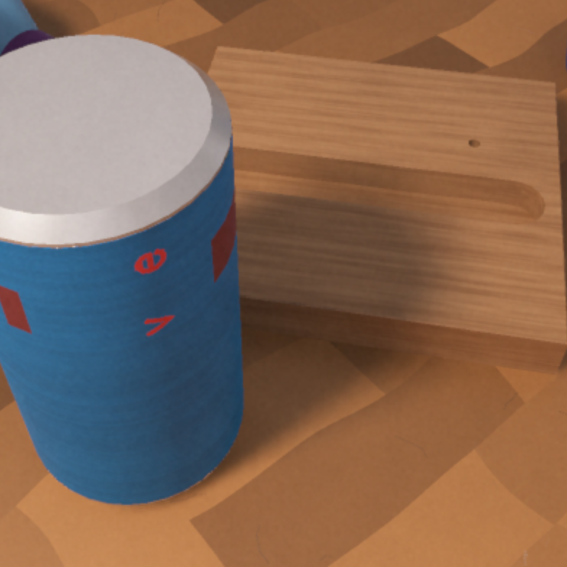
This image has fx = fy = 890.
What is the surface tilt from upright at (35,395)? 0 degrees
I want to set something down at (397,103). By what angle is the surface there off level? 0 degrees
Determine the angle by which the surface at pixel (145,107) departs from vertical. 90 degrees
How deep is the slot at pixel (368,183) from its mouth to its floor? 0.012 meters
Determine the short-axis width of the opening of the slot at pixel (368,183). 0.022 meters
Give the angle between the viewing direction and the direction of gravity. 39 degrees
